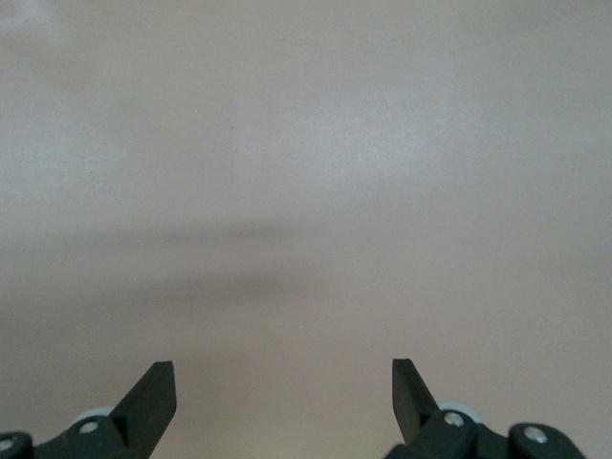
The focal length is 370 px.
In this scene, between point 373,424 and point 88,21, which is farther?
point 373,424

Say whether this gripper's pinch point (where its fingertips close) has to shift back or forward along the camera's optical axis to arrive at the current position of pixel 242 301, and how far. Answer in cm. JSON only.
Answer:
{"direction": "forward", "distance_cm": 48.0}

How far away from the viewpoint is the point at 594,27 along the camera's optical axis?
57.5cm

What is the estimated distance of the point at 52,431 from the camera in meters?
0.66

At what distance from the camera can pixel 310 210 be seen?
2.043ft

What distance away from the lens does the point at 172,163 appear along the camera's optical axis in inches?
24.07

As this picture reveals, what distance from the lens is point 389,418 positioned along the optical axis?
26.43 inches

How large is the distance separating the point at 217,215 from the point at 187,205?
0.05 metres

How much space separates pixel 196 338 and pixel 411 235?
0.41 m

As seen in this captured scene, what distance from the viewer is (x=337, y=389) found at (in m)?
0.66

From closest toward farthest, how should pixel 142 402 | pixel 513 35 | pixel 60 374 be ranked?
pixel 142 402 < pixel 513 35 < pixel 60 374

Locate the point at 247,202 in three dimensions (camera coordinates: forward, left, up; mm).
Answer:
(621, 103, 48)

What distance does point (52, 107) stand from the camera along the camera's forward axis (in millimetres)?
599

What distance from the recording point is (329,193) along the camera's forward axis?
618 millimetres

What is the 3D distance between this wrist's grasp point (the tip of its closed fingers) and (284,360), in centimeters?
52.3

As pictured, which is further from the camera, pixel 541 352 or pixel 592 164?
pixel 541 352

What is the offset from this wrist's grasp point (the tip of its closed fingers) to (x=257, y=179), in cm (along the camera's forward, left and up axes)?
(45.1, 7.3, 14.6)

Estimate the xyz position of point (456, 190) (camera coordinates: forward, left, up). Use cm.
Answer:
(61.7, -24.8, 6.7)

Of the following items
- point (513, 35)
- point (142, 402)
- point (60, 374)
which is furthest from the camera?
point (60, 374)

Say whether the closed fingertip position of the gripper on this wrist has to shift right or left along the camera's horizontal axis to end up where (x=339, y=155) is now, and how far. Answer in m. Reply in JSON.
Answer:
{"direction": "right", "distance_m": 0.063}

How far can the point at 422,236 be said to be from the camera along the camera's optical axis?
0.63 meters

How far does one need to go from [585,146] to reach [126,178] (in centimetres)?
76.2

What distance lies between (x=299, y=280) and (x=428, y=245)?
0.23 m

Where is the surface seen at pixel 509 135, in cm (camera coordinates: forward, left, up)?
(60.3, -32.9, 15.7)

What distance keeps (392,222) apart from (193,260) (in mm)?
345

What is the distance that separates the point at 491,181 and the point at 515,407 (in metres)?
0.42

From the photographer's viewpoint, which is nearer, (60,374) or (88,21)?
(88,21)
